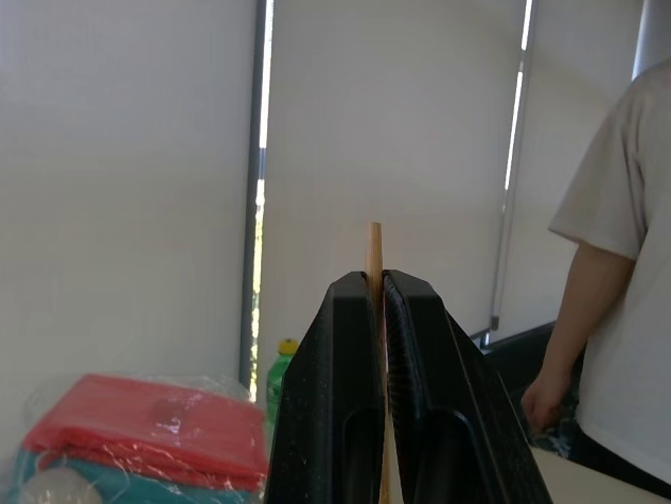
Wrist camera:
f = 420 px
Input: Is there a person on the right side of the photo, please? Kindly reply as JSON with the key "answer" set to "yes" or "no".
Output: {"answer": "yes"}
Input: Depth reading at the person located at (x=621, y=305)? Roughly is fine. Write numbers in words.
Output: seventy-two centimetres
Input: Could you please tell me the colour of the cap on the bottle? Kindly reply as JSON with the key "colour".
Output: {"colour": "yellow"}
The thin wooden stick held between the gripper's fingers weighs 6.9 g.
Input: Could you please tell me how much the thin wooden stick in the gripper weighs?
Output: It weighs 6.9 g.
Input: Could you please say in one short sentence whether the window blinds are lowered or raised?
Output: The window blinds are lowered.
